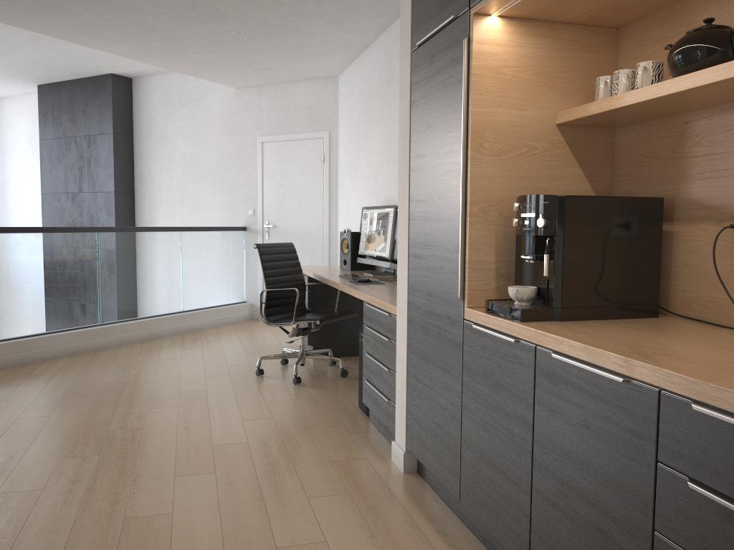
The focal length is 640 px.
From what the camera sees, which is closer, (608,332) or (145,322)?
(608,332)

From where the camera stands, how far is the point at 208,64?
6.28 m

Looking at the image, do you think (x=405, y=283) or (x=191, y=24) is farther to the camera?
(x=191, y=24)

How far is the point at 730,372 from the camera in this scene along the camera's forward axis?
1.30 metres

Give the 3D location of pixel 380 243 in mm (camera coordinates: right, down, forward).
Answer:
(101, -243, 4841)

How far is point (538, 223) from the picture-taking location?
6.54 ft

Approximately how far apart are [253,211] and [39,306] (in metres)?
2.73

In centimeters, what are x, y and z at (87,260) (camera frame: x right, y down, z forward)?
(-248, -13, 565)

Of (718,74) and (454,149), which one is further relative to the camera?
(454,149)

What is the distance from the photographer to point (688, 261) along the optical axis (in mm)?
2044

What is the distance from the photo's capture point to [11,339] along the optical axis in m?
5.07

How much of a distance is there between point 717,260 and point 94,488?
2.57m

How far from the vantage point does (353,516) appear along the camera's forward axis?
8.19ft

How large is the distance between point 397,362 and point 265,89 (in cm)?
504

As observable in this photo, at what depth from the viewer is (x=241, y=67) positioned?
20.9 feet

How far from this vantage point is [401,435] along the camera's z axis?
2.99 metres

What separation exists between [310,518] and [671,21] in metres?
2.20

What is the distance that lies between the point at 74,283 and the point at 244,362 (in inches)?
67.0

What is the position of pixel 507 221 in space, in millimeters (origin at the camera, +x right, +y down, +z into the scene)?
(505, -193, 2292)

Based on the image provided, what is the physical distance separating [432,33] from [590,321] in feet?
4.28

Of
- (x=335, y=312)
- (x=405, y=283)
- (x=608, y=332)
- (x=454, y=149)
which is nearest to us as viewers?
(x=608, y=332)

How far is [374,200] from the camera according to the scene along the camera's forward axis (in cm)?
549

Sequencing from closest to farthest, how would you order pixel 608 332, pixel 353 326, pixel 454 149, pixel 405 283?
pixel 608 332, pixel 454 149, pixel 405 283, pixel 353 326
